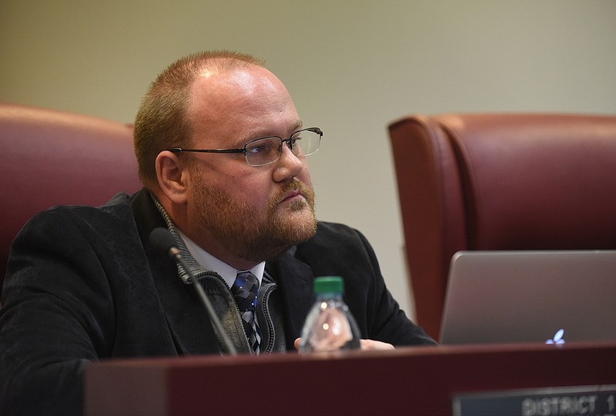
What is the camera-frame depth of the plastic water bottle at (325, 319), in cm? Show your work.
Opposite edges: (329, 276), (329, 352)
Physical size across the view: about 8.4 cm
Size in pixels = 352 - 276 = 76 px
Focal length: about 3450 px
Depth = focal length * physical size / size in pixels = 3450 * 8.4 / 76 = 381.3 cm
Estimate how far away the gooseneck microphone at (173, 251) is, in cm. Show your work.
Opposite edges: (151, 231), (237, 354)
Physical size across the view: about 16.7 cm
Size in pixels = sqrt((237 - 151)^2 + (354 - 231)^2) = 150 px
Depth = focal length * physical size / size in pixels = 3450 * 16.7 / 150 = 384.1 cm
